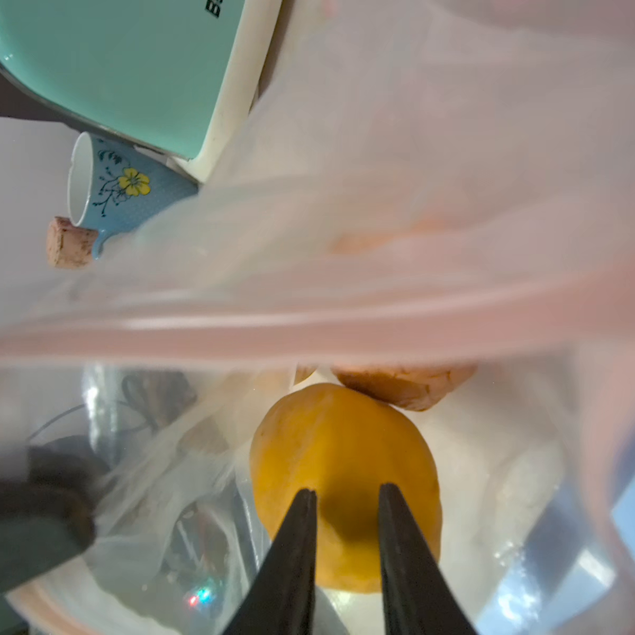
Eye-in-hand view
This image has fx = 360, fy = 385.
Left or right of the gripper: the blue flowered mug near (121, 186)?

left

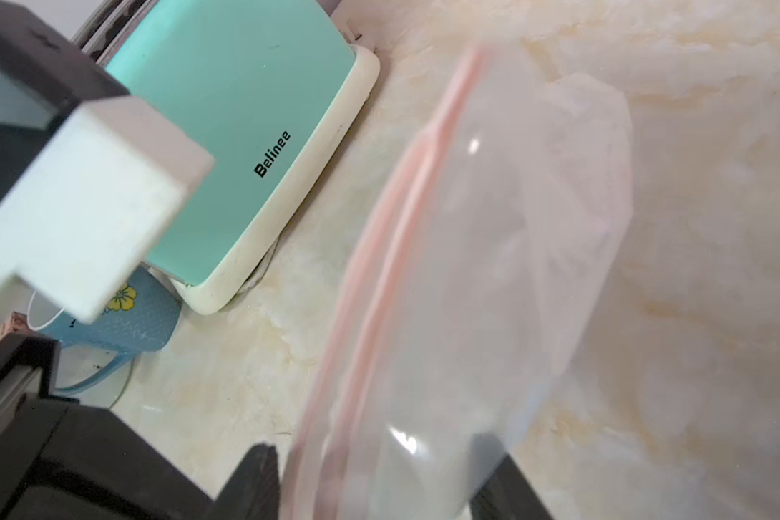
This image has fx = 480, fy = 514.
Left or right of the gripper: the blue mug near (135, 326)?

left

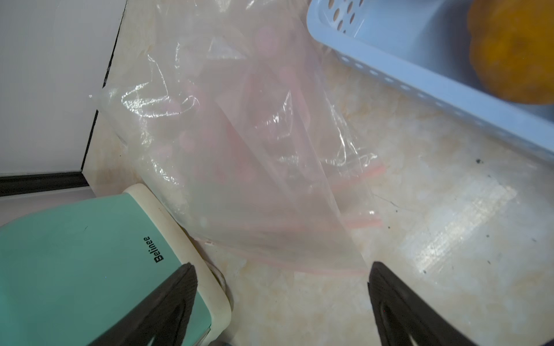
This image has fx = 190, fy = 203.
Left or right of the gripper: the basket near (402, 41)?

right

